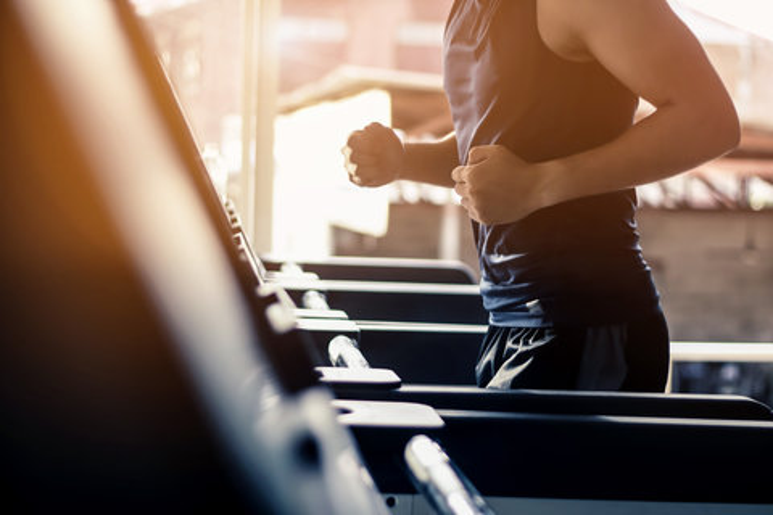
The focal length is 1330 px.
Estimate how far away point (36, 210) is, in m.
0.964
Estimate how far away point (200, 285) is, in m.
0.919
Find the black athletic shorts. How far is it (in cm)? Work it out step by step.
Location: (577, 356)
Edge pixels: (479, 359), (667, 353)
Span in pixels = √((667 − 479)² + (359 − 353)²) = 188 px
Actual span ≈ 24.0 cm
Depth = focal length × actual span / span in pixels = 1330 × 24.0 / 188 = 169.8 cm
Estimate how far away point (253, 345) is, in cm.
93.5
